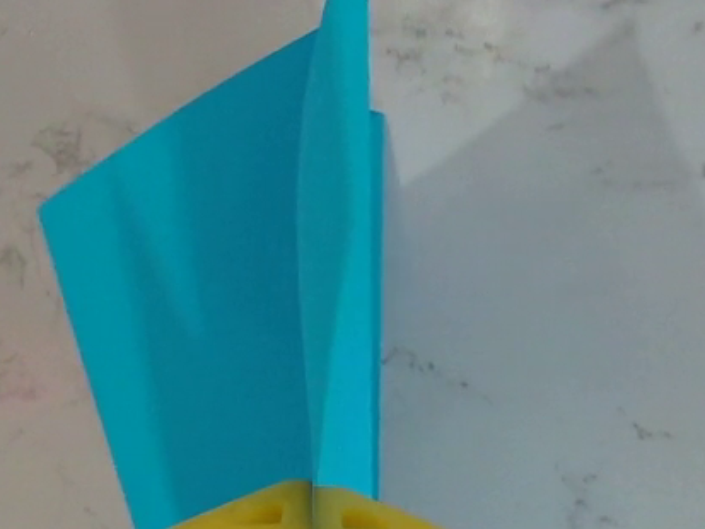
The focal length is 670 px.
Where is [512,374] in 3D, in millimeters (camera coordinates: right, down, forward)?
(35, 24, 149)

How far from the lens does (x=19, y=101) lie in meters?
0.29

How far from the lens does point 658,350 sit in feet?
0.44

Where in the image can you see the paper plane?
(248, 306)

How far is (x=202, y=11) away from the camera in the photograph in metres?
0.22

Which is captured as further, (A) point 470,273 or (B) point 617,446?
(A) point 470,273

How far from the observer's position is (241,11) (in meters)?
0.21

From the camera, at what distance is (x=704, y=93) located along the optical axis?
0.433ft

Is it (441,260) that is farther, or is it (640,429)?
(441,260)

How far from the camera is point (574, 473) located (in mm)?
140

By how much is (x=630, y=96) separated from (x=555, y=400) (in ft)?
0.21

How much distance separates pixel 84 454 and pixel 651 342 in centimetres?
19.3

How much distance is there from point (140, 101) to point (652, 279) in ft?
0.58

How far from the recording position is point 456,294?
158 mm

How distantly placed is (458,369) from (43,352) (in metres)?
0.18

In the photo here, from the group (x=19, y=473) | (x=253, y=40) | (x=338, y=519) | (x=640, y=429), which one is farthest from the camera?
(x=19, y=473)

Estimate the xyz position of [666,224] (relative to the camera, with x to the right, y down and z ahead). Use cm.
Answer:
(6.1, -0.8, 13.4)

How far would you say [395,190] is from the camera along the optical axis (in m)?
0.17
